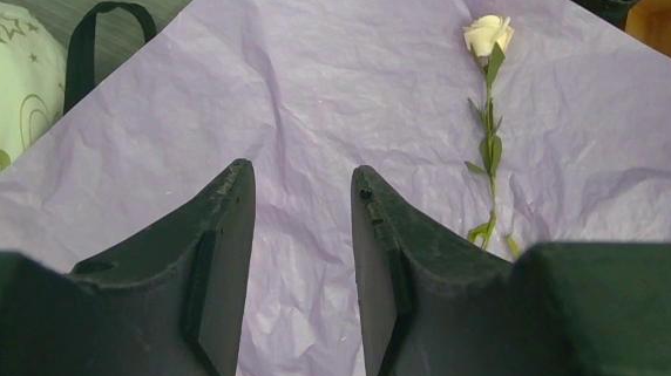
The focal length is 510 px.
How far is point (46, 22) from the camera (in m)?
0.392
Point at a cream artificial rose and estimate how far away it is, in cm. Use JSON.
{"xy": [489, 31], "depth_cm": 46.6}
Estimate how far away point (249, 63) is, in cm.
41.8
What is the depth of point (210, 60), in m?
0.402
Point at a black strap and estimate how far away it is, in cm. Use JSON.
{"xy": [82, 39], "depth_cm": 35.9}
